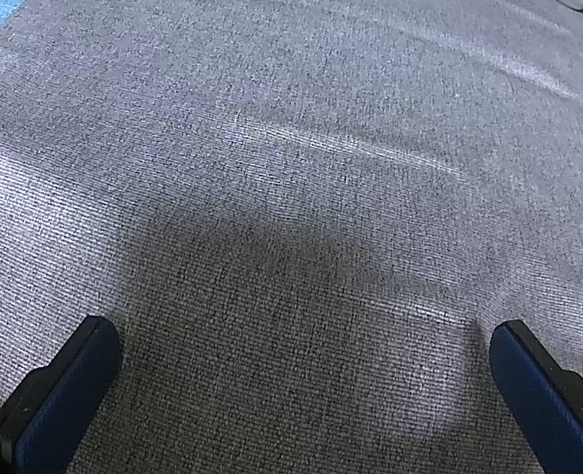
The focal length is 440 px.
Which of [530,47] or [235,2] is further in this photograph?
[530,47]

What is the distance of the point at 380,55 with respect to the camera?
0.21 m

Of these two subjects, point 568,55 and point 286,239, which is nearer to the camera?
point 286,239

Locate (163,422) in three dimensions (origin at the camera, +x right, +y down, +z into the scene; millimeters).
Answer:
(-34, 50, 107)

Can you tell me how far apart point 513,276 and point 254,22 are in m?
0.18

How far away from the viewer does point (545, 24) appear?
0.29 meters

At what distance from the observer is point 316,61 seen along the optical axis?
203 millimetres

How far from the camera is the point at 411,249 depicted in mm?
149

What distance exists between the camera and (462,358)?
12.7 cm

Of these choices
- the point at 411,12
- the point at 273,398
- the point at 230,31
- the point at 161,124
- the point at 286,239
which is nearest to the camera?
the point at 273,398

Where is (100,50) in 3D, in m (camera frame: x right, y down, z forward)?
(-0.093, -0.087, 0.184)

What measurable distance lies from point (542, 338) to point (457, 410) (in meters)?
0.04

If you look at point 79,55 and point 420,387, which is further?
point 79,55

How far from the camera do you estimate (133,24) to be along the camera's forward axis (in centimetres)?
20.0

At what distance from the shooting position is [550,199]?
174 mm

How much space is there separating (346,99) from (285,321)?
0.11 metres

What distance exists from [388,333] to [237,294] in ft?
0.15

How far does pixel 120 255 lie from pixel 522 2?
37.9 cm

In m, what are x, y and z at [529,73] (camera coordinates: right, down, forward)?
(0.150, -0.100, 0.235)

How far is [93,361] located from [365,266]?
0.286ft

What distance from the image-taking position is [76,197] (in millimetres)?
139

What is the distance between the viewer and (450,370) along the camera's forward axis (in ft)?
0.41

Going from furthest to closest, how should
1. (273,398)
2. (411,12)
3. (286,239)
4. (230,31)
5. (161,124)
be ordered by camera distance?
(411,12) > (230,31) > (161,124) > (286,239) > (273,398)
